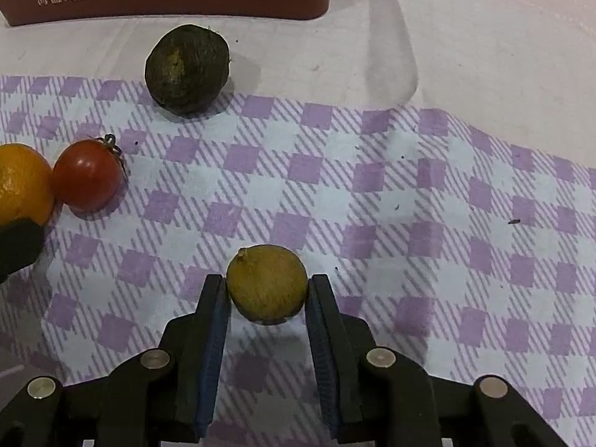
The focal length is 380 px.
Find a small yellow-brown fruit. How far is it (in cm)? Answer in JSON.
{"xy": [266, 283], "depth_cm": 11.0}
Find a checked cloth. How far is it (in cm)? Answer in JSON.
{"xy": [484, 215], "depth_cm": 13.2}
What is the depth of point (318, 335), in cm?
9.4
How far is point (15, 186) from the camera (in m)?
0.126
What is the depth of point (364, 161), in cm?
15.0
